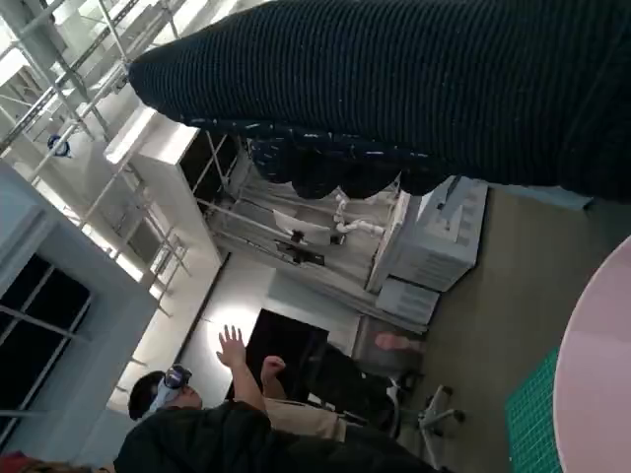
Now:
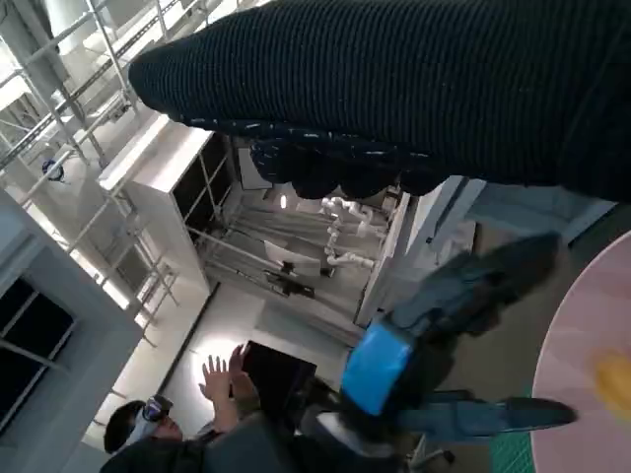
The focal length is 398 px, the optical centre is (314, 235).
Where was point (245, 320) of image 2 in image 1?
[257, 289]
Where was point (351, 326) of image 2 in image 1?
[362, 293]
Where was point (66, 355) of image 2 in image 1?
[86, 327]
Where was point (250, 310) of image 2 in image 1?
[262, 279]
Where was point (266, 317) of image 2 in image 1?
[278, 286]
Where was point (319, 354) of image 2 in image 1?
[332, 320]
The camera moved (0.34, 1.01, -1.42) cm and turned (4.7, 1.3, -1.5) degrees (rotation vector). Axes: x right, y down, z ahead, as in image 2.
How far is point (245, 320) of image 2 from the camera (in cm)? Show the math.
Same point in image 1: (257, 289)
Lens distortion: small
With the camera's turn undone = (257, 289) rotated by (-4.7, -1.3, 1.5) degrees = (245, 321)
Disparity in y = 321 - 320 = 1 px, too small to triangulate
Depth by eye ~ 469.5 cm
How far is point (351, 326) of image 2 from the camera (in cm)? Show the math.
Same point in image 1: (362, 293)
Lens distortion: small
With the camera's turn undone = (362, 293) rotated by (-4.7, -1.3, 1.5) degrees = (352, 328)
Disparity in y = 328 - 326 = 2 px, too small to triangulate
Depth by eye ~ 447.3 cm
